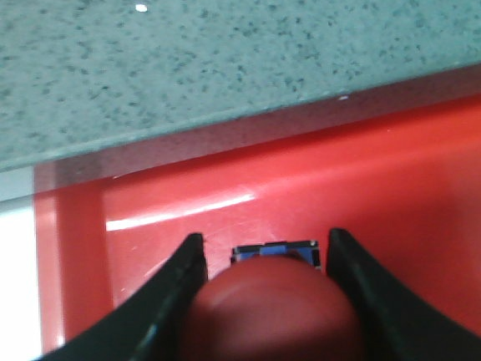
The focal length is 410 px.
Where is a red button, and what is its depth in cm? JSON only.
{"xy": [272, 307], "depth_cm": 8.0}
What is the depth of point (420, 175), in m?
0.224
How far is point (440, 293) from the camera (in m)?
0.208
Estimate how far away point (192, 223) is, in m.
0.232
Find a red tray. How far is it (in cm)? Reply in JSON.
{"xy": [433, 177], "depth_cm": 22.3}
